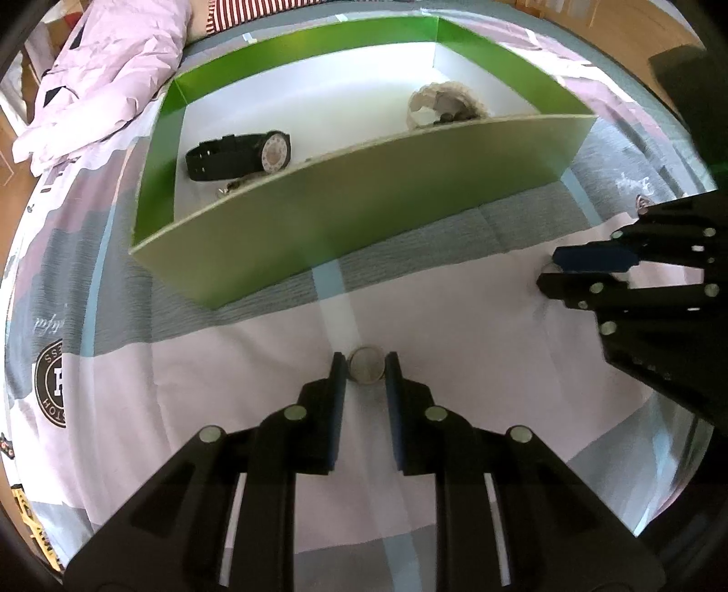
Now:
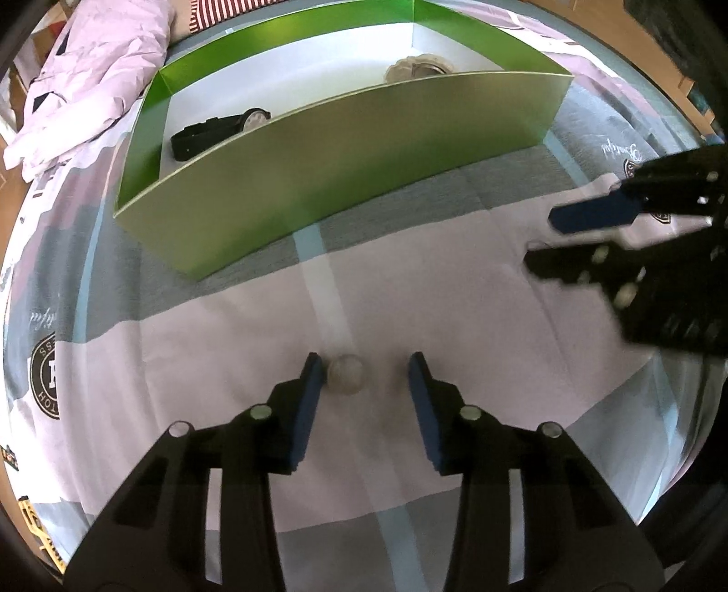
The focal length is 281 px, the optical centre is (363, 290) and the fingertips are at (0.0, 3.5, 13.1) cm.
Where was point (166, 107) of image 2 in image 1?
[181, 117]
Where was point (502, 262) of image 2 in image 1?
[516, 305]
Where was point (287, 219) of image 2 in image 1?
[306, 255]
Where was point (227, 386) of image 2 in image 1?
[241, 414]
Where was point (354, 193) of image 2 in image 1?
[376, 231]
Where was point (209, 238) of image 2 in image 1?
[227, 272]
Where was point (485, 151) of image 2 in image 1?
[505, 189]
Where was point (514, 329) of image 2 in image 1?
[522, 369]
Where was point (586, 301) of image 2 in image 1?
[592, 343]
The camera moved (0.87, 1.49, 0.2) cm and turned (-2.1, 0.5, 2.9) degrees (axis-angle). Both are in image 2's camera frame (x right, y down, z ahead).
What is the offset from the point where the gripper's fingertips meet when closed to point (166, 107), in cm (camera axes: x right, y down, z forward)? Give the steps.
In image 1: (181, 117)
Lens distortion: too large to triangulate
Depth by eye ≈ 15.8 cm
Right of the camera ≈ -17.2 cm
Down from the camera ≈ -15.9 cm
From the fingertips = (right, down, depth) - fingertips = (-17.2, -15.9, 15.8) - (0.0, 3.5, 13.1) = (-17.2, -19.4, 2.7) cm
Between the fingers? no
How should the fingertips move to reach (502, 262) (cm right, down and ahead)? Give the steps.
In image 1: (516, 305)
Lens distortion: too large to triangulate
Depth by eye ≈ 14.1 cm
Right of the camera ≈ 7.7 cm
Down from the camera ≈ -1.5 cm
From the fingertips = (right, down, depth) - fingertips = (7.7, -1.5, 14.1) - (0.0, 3.5, 13.1) = (7.7, -5.0, 1.0) cm
Between the fingers? no
